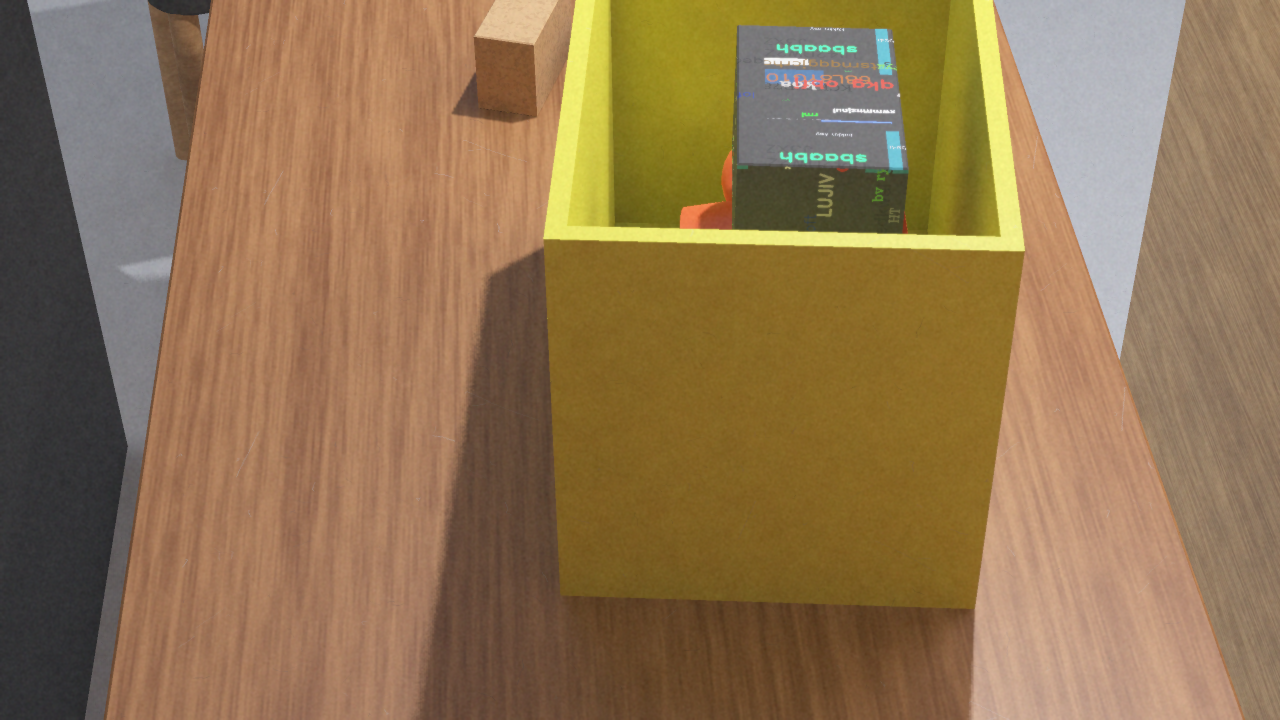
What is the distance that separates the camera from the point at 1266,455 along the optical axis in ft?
5.911

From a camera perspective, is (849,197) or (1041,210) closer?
(849,197)

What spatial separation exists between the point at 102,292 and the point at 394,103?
113.9 cm

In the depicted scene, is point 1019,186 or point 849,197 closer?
point 849,197

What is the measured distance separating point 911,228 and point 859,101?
0.273m

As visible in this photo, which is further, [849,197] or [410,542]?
[410,542]

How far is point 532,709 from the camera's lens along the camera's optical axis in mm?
1005

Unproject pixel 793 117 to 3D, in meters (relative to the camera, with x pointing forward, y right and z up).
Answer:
(0.990, 0.070, 0.110)

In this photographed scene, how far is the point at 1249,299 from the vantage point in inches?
71.85

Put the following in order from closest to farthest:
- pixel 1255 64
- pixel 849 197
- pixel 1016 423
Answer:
pixel 849 197 < pixel 1016 423 < pixel 1255 64

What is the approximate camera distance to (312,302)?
1225 millimetres

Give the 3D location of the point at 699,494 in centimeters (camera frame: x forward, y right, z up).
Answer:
(100.7, 2.7, -6.2)

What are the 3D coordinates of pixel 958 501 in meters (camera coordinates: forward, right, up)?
(1.002, 0.146, -0.065)

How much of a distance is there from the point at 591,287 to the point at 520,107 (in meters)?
0.449

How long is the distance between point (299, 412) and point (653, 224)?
0.245 metres

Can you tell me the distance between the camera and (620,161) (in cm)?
124.4

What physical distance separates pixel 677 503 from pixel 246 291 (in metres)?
0.343

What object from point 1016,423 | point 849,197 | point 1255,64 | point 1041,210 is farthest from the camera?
point 1255,64

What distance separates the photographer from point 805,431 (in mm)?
978

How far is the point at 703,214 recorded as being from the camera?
3.593 ft

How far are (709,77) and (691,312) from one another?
0.986ft

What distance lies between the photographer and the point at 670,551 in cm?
103.4

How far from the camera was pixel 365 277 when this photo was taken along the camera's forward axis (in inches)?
48.88
